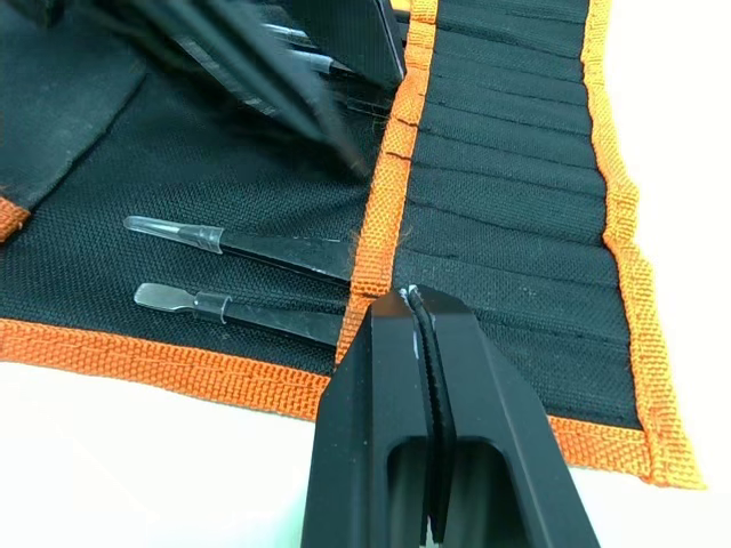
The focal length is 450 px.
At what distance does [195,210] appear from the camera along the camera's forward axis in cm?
11.3

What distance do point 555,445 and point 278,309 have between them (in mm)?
63

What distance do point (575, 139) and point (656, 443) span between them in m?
0.090

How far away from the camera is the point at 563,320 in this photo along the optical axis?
0.343 ft

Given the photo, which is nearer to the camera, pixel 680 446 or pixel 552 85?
pixel 680 446

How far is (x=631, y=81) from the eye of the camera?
0.152m

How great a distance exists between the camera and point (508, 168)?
0.125 m

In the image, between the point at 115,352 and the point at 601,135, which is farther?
the point at 601,135

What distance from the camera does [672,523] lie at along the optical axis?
82 millimetres

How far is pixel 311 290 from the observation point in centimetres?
10.5

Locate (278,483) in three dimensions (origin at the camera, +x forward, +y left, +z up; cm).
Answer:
(8.7, 1.7, -4.1)

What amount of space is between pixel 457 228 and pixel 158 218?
7.4cm

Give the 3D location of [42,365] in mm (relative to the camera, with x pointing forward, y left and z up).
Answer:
(92, 67, -20)

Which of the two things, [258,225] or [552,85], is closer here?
[258,225]

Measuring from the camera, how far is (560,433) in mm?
90

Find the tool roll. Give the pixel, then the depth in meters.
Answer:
(503, 230), 0.112 meters

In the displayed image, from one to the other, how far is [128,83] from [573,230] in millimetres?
134

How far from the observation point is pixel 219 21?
3.25 inches
